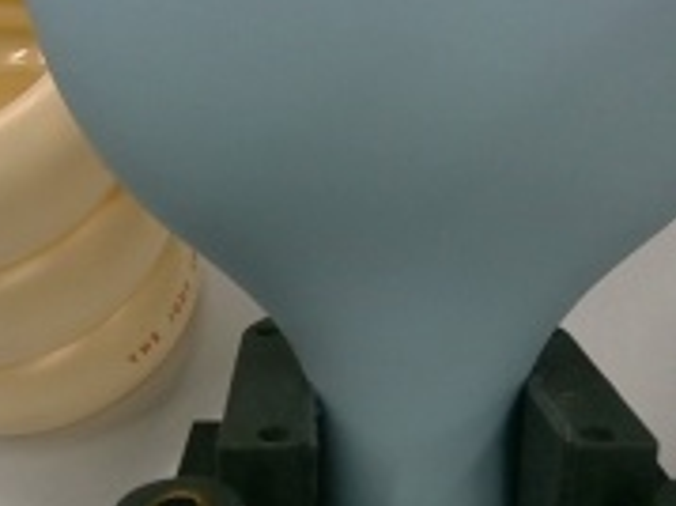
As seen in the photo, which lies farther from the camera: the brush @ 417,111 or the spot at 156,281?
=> The spot at 156,281.
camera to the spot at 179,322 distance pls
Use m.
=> 0.245 m.
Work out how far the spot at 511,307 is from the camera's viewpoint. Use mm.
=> 73 mm.
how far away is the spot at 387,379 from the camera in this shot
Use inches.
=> 2.9 in.
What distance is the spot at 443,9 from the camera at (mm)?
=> 57 mm.
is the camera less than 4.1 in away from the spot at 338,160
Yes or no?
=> Yes.
